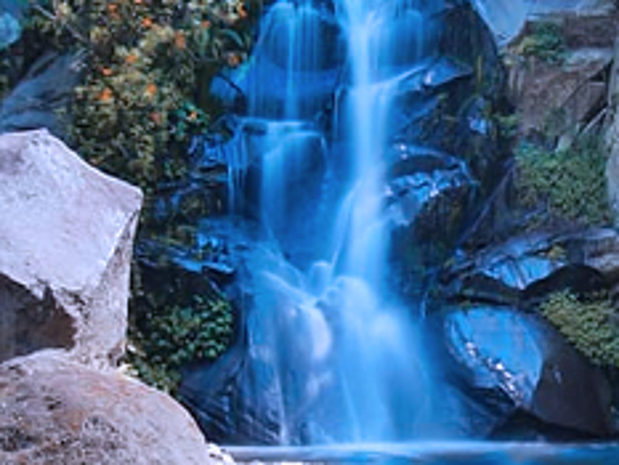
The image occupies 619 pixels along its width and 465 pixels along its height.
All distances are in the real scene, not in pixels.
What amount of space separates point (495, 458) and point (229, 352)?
4551 mm

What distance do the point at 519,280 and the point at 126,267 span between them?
6.35 m

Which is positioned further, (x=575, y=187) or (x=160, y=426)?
(x=575, y=187)

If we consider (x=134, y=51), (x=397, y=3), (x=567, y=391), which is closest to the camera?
(x=567, y=391)

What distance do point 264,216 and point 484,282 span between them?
4.07m

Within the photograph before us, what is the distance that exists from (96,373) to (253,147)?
1042 centimetres

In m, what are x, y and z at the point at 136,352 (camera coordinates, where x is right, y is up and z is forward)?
(-2.45, -1.80, 13.46)

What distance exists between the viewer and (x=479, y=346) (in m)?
13.5

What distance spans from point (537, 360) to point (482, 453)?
7.04ft

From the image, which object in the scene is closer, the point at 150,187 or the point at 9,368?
the point at 9,368

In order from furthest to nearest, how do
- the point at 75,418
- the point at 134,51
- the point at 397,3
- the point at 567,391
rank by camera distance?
the point at 397,3
the point at 134,51
the point at 567,391
the point at 75,418

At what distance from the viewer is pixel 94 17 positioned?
16.0 m

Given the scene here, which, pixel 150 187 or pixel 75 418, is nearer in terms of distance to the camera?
pixel 75 418

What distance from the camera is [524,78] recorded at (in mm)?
16005

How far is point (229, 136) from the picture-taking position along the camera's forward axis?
647 inches

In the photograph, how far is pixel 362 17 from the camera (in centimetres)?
1824

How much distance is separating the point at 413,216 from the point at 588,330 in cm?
373

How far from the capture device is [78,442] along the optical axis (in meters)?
5.48

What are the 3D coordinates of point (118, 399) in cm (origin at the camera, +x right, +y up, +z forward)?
(-119, -109, 586)

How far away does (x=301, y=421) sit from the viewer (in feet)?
43.1

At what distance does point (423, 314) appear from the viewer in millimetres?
14486

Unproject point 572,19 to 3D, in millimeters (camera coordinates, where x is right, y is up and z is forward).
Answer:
(4999, 4043, 16203)

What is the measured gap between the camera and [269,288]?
47.4 ft
